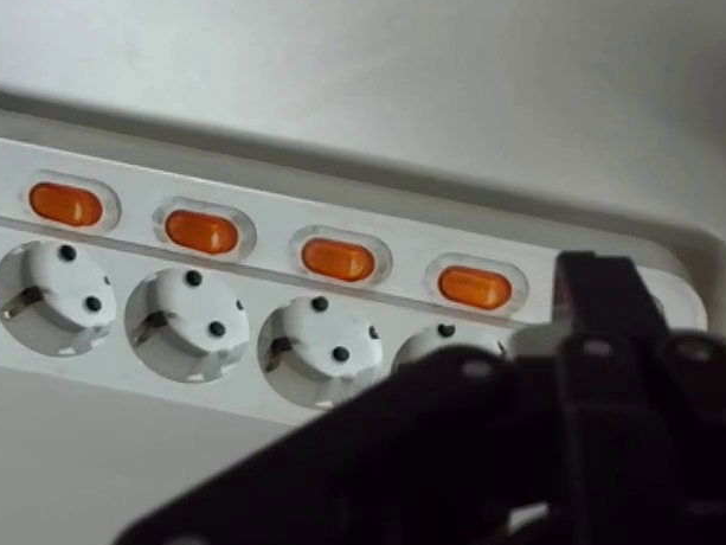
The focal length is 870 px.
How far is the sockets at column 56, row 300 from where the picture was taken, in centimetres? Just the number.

30.3

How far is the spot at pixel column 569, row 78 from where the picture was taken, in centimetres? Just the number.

27.0

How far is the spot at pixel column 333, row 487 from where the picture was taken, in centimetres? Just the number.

9.9

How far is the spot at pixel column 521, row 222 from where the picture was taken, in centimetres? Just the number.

27.4

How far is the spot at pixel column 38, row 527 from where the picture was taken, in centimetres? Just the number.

36.6

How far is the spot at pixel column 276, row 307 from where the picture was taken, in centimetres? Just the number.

27.2

